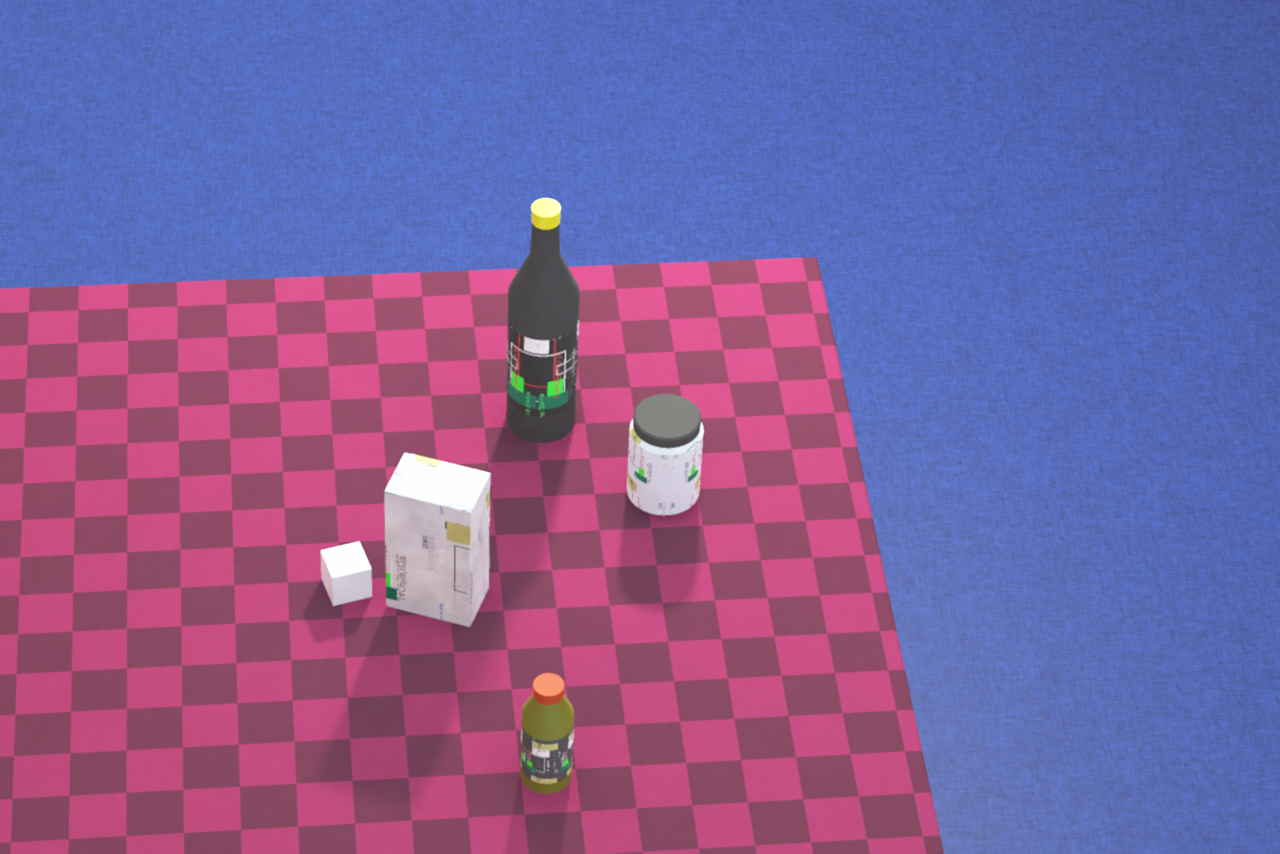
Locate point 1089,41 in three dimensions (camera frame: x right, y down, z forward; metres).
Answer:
(0.716, -0.614, 5.626)

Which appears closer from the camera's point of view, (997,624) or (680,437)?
(680,437)

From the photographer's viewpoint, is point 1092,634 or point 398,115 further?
point 398,115

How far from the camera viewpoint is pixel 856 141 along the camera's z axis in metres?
5.418

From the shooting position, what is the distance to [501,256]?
519.1cm

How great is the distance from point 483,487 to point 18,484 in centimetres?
54.9

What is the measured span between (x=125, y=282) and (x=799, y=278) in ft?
4.622

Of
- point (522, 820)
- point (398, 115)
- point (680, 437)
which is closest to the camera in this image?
point (522, 820)

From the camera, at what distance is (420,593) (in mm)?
3627

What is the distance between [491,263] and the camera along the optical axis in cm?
517.8

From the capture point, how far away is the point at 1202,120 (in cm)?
548.9

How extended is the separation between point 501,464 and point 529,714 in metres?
0.463

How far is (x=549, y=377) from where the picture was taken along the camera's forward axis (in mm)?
3777

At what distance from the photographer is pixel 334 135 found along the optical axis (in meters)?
5.381

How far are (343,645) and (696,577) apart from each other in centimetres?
37.9

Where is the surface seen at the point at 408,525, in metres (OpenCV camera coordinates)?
(-0.234, 0.099, 3.564)

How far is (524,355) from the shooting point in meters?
3.761
